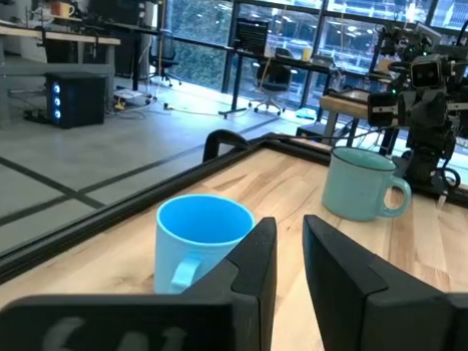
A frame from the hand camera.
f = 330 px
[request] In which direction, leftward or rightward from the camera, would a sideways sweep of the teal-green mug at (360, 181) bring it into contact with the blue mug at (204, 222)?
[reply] Leftward
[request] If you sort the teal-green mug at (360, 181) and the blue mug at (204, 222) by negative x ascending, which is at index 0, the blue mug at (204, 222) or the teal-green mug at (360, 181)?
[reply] The teal-green mug
